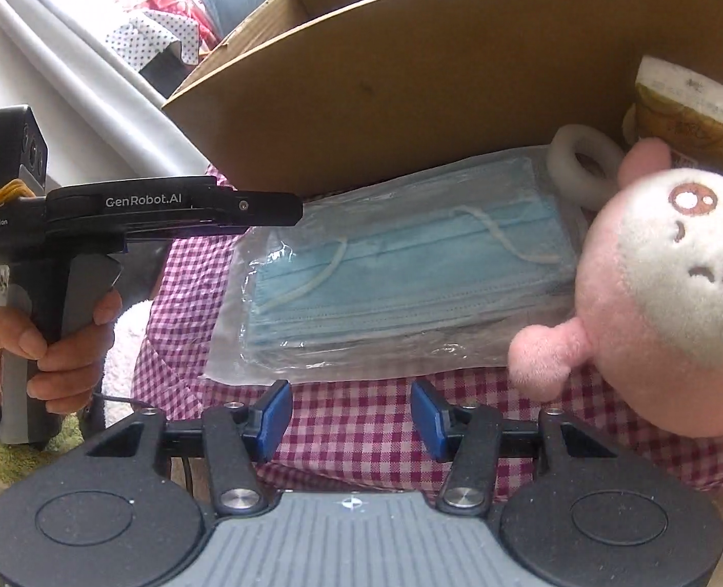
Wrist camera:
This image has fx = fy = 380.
[request] ok so the spot at (143,417) and the spot at (568,150), which one is further away from the camera in this shot
[reply] The spot at (568,150)
[request] Of the spot at (137,202) and the spot at (250,424), is the latter farther from the camera?
[reply] Nope
[request] what depth is the spot at (352,179) at
[reply] 22.4 centimetres
